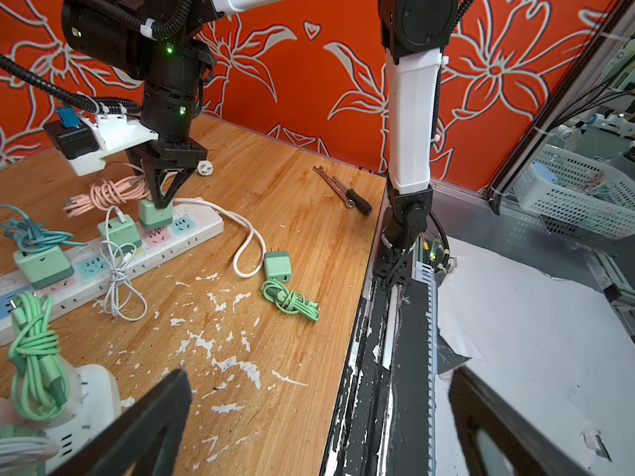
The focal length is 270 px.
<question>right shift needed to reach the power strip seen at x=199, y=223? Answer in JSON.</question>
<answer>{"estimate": false}</answer>
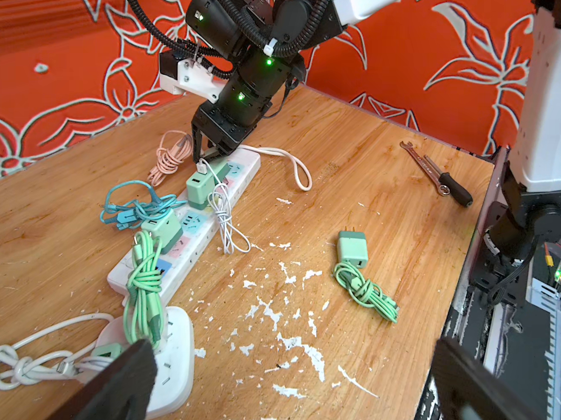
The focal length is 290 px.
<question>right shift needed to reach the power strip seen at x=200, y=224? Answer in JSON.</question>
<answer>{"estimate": false}</answer>
